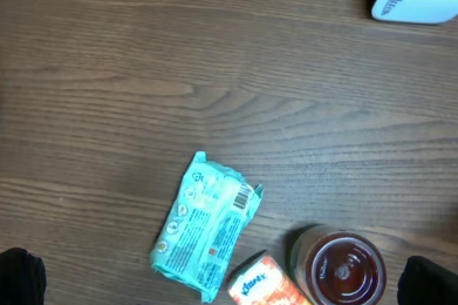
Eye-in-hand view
In the pointing direction, the distance still to close between the jaws and the teal packet is 0.231 meters.
The horizontal offset in the image from the tool tip to the orange tissue pack is 0.044 meters to the right.
The picture puts the orange tissue pack at a depth of 0.346 meters.
